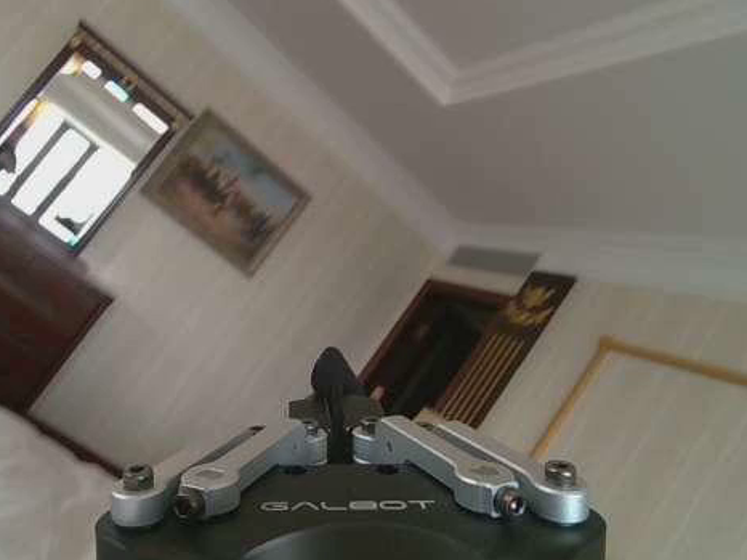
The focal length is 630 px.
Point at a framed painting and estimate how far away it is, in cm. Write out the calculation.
Pixel: (215, 183)
Endpoints: (174, 149), (282, 234)
Apparent span = sqrt((282 - 174)^2 + (234 - 149)^2) = 137 px
Actual span ≈ 77.0 cm
Depth = focal length * actual span / apparent span = 630 * 77.0 / 137 = 354.1 cm
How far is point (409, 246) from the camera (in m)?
3.955
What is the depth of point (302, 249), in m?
3.714
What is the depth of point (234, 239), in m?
3.564
